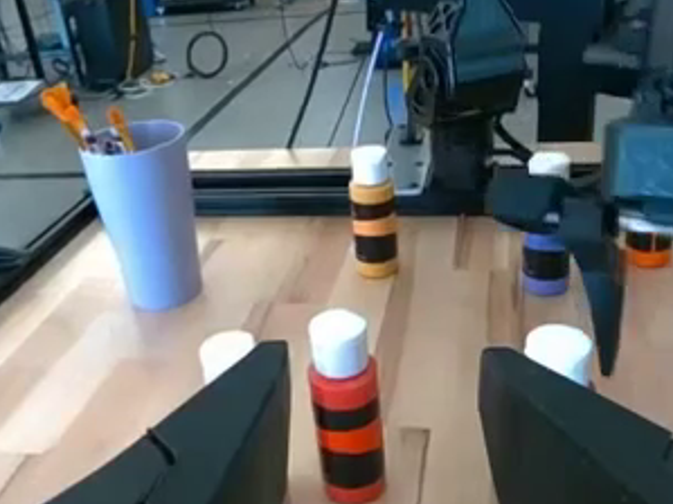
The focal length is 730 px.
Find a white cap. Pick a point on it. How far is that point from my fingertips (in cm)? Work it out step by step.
Where the fingertips would meet: at (387, 375), depth ≈ 11.0 cm
White cap: at (336, 329), depth ≈ 33.4 cm
Ahead = object depth − fingertip depth = 33.4 − 11.0 = 22.4 cm
Right of the fingertips ≈ -0.2 cm
Down from the fingertips ≈ 1.9 cm
Total distance = √(ahead² + right² + down²) = √(22.4² + (-0.2)² + 1.9²) = 22.5 cm
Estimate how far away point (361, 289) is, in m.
0.559
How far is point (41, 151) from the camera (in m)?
3.667
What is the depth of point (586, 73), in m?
0.889
